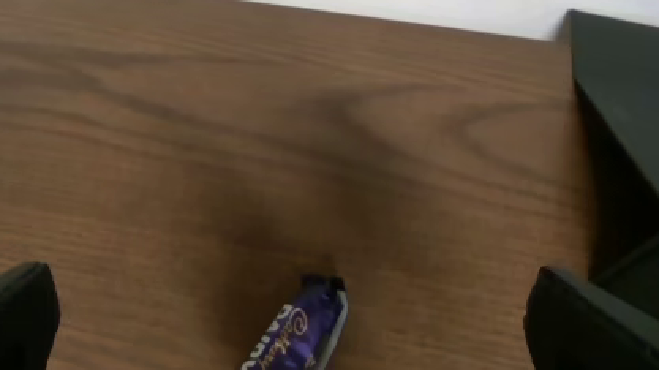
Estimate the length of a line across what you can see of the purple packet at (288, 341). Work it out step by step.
True size ≈ 3.2 cm
Edge pixels: (269, 328), (324, 366)
Size in the image = √((324 − 269)² + (366 − 328)²) = 67 px
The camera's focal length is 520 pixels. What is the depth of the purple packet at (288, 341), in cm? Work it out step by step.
Distance from the camera = focal length × true size ÷ size in the image = 520 × 3.2 ÷ 67 = 24.8 cm
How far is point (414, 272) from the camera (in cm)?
29.6
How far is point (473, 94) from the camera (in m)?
0.378
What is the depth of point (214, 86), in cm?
37.5
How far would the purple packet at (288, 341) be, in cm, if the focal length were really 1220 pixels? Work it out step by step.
Distance from the camera = focal length × true size ÷ size in the image = 1220 × 3.2 ÷ 67 = 58.3 cm
